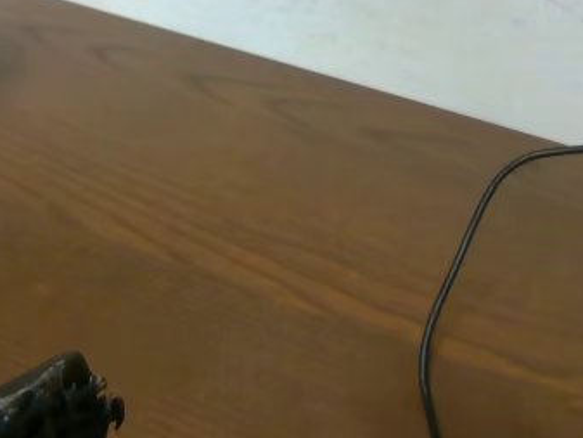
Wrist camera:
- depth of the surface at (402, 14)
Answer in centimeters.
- Somewhere near 56.3 cm.
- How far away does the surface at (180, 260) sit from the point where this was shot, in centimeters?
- Maybe 36.5 cm.
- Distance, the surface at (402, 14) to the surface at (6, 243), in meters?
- Approximately 0.415 m.
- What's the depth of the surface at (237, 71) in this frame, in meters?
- The depth is 0.608 m.
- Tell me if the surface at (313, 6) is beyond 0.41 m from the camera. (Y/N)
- Y
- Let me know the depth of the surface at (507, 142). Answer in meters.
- Somewhere near 0.537 m.
